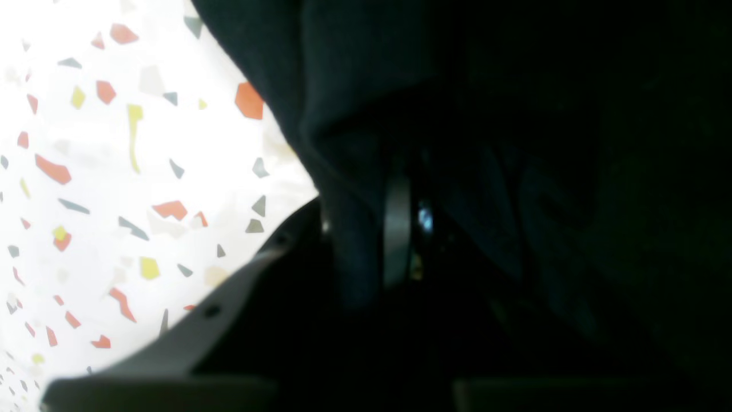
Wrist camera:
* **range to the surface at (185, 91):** 12 centimetres
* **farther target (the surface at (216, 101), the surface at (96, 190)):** The surface at (96, 190)
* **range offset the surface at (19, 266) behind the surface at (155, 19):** 5 centimetres
